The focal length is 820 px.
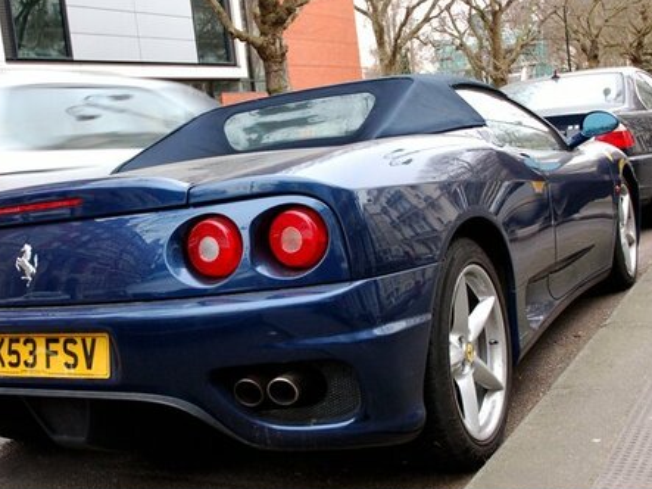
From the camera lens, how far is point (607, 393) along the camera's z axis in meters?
3.20

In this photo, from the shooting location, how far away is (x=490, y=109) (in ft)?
12.8

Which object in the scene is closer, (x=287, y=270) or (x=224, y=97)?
(x=287, y=270)

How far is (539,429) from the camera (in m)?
2.93

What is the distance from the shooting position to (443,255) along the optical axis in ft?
8.44

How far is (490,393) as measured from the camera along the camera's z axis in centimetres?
295

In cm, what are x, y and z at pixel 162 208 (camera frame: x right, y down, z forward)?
(-48, -11, 238)

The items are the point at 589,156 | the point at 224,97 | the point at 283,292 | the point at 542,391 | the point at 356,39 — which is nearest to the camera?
the point at 283,292

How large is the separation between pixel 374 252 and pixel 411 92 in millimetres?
1277

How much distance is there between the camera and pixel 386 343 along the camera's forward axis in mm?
2267

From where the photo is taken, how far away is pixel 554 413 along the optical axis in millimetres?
3060

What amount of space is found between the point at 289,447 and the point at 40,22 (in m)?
18.8

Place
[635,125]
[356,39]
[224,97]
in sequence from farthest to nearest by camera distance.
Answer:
[356,39] → [224,97] → [635,125]

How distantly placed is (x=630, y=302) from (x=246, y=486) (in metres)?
2.62

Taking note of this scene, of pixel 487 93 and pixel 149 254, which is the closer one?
pixel 149 254

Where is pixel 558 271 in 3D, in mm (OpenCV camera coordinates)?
(1040, 122, 3748)

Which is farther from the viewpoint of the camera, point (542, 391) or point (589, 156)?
point (589, 156)

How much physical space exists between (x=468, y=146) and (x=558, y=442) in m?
1.09

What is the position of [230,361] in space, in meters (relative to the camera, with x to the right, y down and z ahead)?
(-0.26, 0.32, 2.23)

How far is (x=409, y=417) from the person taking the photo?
2.34 m

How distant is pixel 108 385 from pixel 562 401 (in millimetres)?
1745

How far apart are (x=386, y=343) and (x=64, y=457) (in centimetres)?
165

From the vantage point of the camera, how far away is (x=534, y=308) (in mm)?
3429
